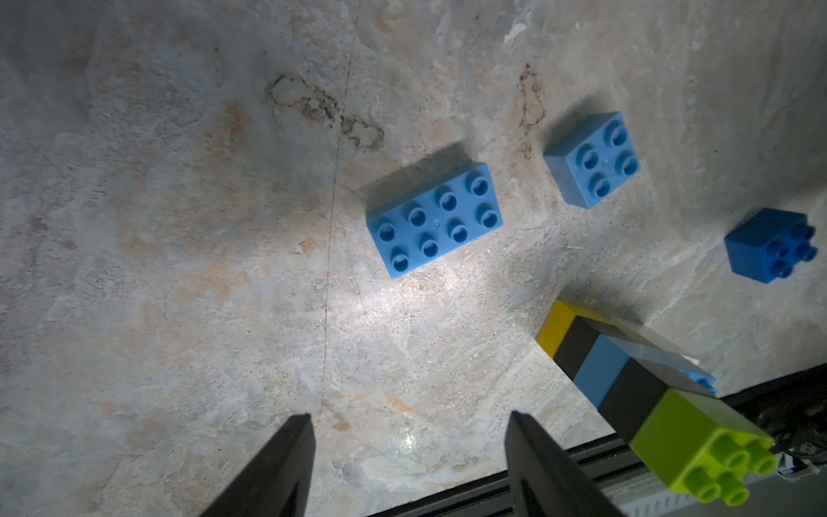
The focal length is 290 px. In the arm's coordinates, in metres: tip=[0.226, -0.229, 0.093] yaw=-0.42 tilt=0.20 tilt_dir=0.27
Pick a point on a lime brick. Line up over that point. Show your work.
Lime brick: pixel (696, 442)
Spot straight below the gripper: (387, 302)
Error right in the image ≈ 0.114 m
Error up in the image ≈ -0.022 m
Image right, in the arm's axes = (cos(yaw), sin(yaw)) = (cos(-0.42), sin(-0.42)) = (0.913, -0.408)
Image up, in the arm's axes = (-sin(yaw), cos(yaw)) = (0.408, 0.913)
Move = error right · image right + error up · image up = 0.114 · (0.913, -0.408) + (-0.022) · (0.408, 0.913) = (0.095, -0.067) m
New position = tip + move = (0.226, -0.229) + (0.095, -0.067) = (0.321, -0.296) m
Length of the move = √(0.095² + (-0.067)²) = 0.116 m
Already lined up (within 0.02 m)? 0.116 ≥ 0.02, so no
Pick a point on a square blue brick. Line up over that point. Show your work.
Square blue brick: pixel (592, 162)
Spot straight below the gripper: (387, 302)
Error right in the image ≈ 0.101 m
Error up in the image ≈ 0.075 m
Image right, in the arm's axes = (cos(yaw), sin(yaw)) = (cos(-0.42), sin(-0.42)) = (0.913, -0.408)
Image up, in the arm's axes = (-sin(yaw), cos(yaw)) = (0.408, 0.913)
Move = error right · image right + error up · image up = 0.101 · (0.913, -0.408) + 0.075 · (0.408, 0.913) = (0.123, 0.027) m
New position = tip + move = (0.226, -0.229) + (0.123, 0.027) = (0.349, -0.202) m
Length of the move = √(0.123² + 0.027²) = 0.126 m
Already lined up (within 0.02 m)? 0.126 ≥ 0.02, so no
